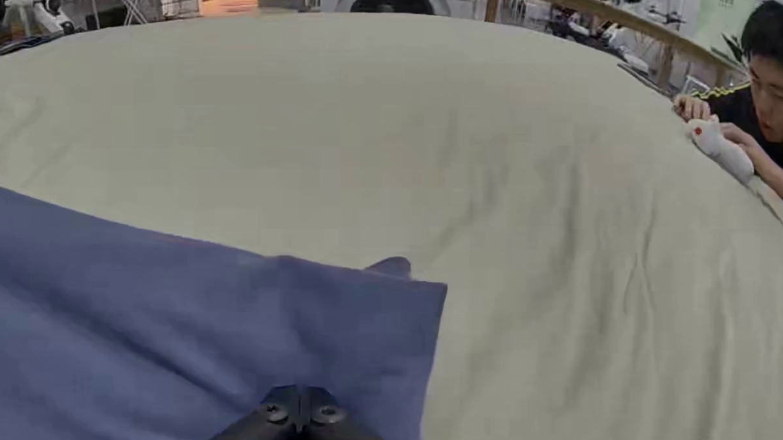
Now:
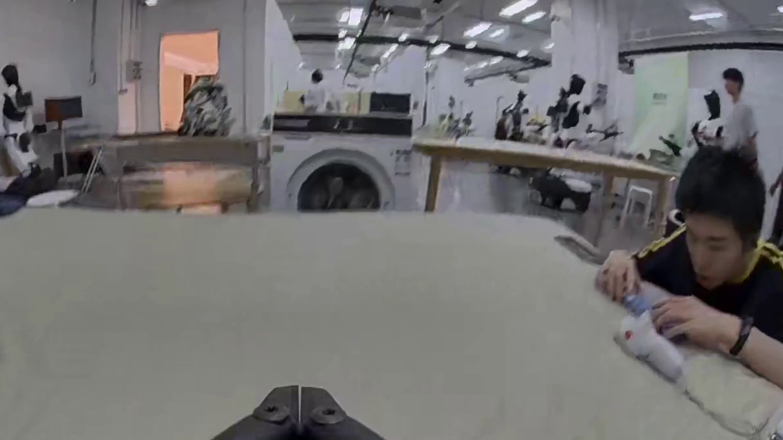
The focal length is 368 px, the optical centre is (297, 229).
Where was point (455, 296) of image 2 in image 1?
[525, 68]
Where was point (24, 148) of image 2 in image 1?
[55, 11]
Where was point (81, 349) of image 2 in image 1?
[132, 86]
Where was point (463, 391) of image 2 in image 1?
[547, 119]
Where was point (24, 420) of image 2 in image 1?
[65, 139]
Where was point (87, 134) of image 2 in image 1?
out of view
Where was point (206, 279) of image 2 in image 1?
[263, 41]
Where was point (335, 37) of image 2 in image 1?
out of view
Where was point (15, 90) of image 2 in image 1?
out of view
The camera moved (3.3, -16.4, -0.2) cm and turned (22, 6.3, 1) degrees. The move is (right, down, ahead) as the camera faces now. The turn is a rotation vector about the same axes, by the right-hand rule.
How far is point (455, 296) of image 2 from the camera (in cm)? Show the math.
In image 1: (525, 68)
Lens distortion: too large to triangulate
Estimated depth: about 55.3 cm
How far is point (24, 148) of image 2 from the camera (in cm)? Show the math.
In image 1: (55, 11)
Lens distortion: too large to triangulate
Estimated depth: about 315.2 cm
